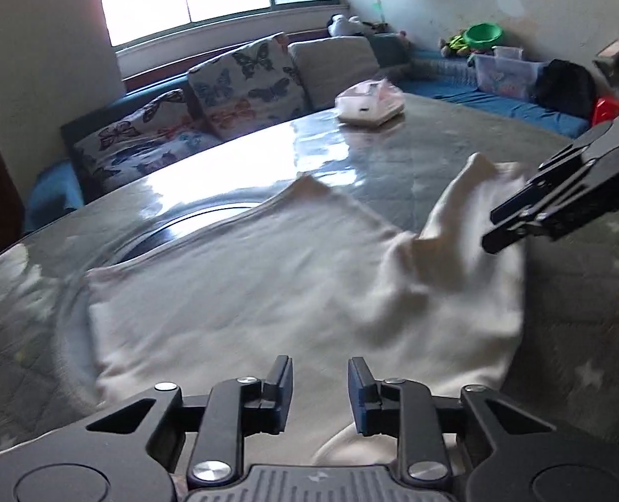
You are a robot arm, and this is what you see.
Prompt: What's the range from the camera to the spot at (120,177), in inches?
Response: Around 57.1 inches.

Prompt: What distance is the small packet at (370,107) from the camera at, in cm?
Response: About 58.9 centimetres from the camera.

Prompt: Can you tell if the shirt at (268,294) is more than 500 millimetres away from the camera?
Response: no

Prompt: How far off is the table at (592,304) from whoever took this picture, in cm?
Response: Estimated at 22.5 centimetres.

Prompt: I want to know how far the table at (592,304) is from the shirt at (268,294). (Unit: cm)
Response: Looks like 26.4 centimetres.

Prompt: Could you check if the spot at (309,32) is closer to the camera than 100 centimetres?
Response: no

